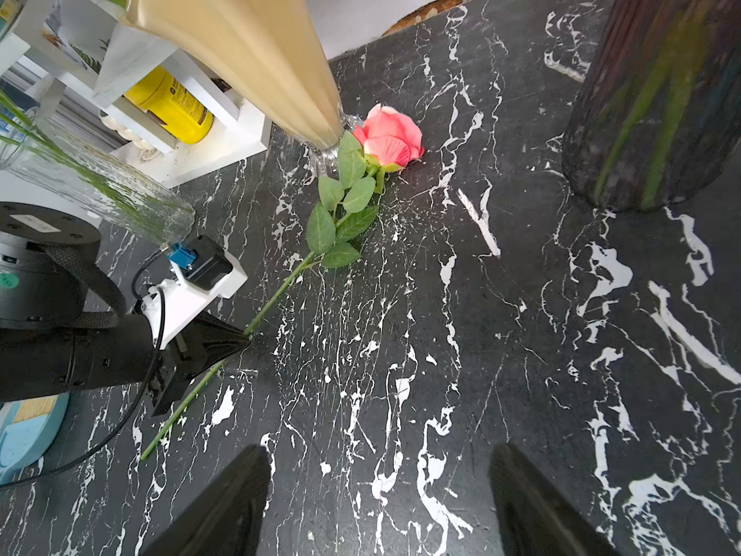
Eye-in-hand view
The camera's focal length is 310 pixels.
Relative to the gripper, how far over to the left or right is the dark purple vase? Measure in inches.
right: 6.0
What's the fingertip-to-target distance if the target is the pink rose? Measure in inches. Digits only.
11.9
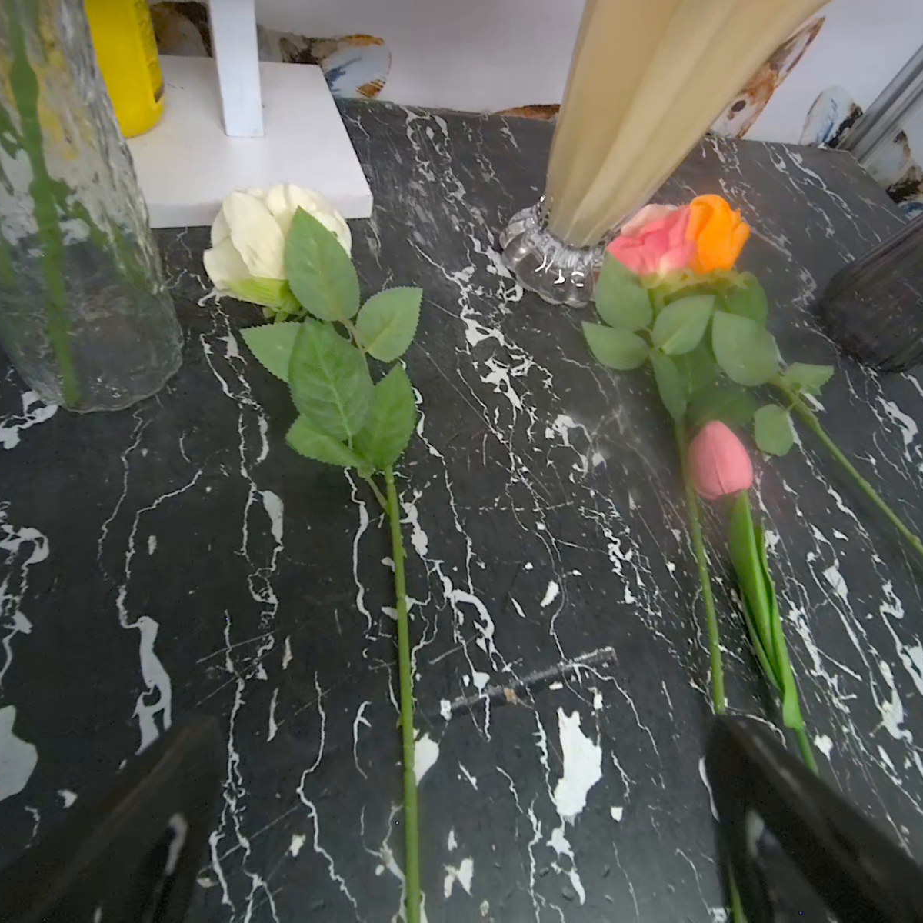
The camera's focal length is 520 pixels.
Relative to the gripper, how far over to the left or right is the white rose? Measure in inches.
left: 4.2
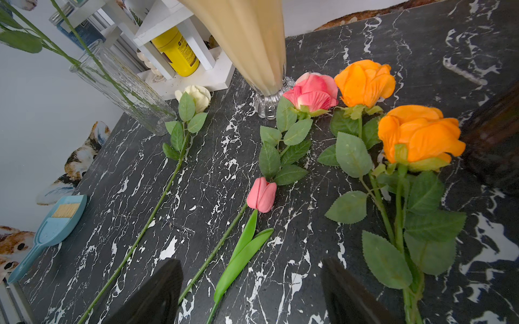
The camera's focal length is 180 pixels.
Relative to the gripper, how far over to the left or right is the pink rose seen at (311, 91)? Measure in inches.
right: 3.3
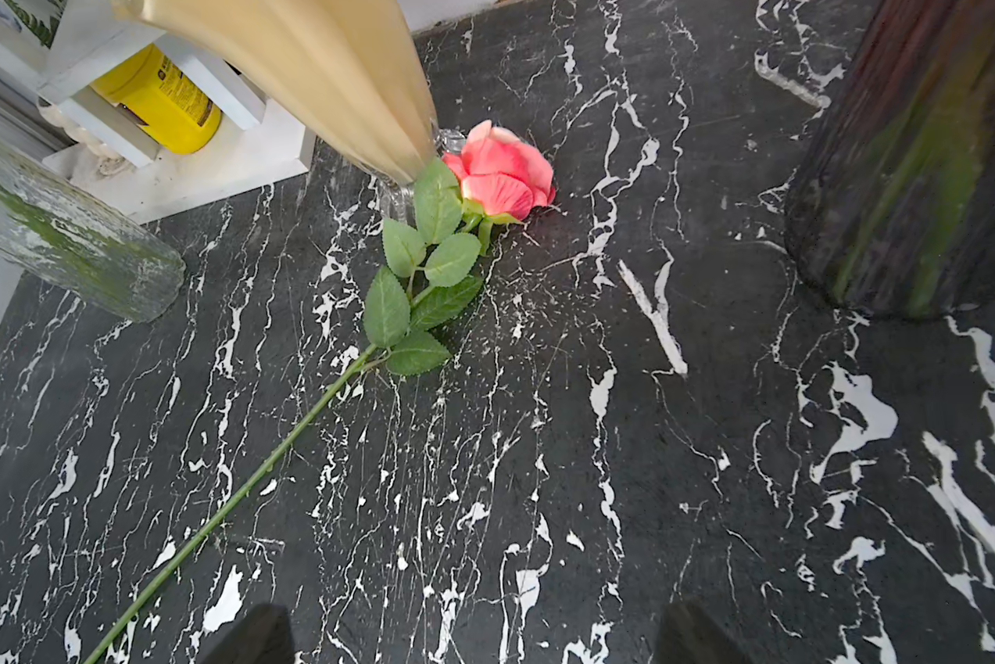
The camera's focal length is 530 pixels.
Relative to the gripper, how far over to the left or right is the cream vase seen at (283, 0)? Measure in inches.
left: 3.7
